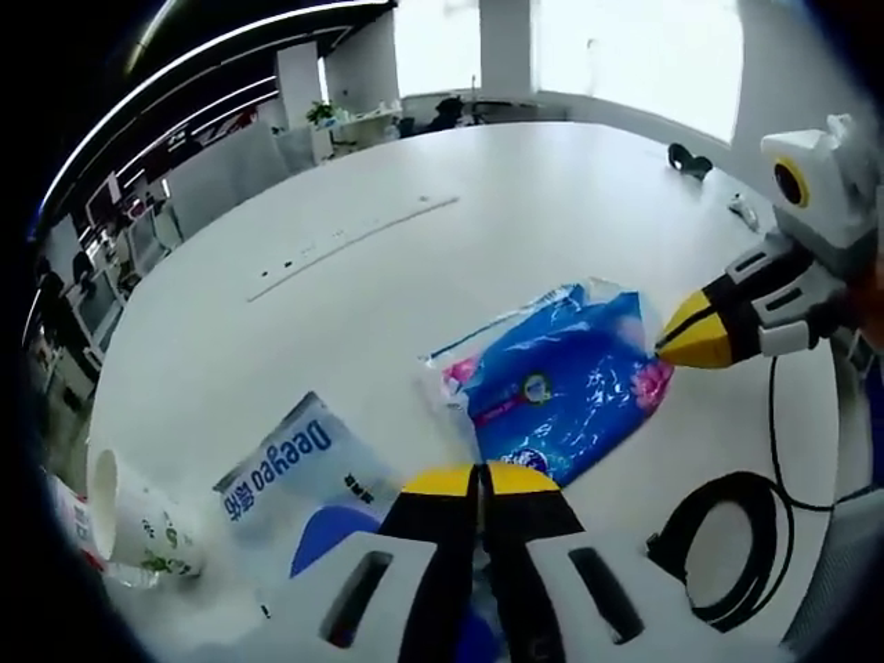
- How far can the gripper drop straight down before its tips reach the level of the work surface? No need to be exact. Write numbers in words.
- Twenty-four millimetres
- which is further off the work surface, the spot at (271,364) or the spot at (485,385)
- The spot at (485,385)
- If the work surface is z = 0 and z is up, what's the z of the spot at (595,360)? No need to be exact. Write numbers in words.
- Twenty millimetres
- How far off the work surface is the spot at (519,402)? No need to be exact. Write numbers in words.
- Sixteen millimetres
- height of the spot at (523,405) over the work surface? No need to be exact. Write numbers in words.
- Fifteen millimetres
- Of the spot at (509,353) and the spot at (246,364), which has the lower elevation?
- The spot at (246,364)
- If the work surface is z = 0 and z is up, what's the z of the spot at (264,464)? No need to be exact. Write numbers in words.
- Twenty millimetres
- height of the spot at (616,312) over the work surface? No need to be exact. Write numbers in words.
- Thirty-five millimetres
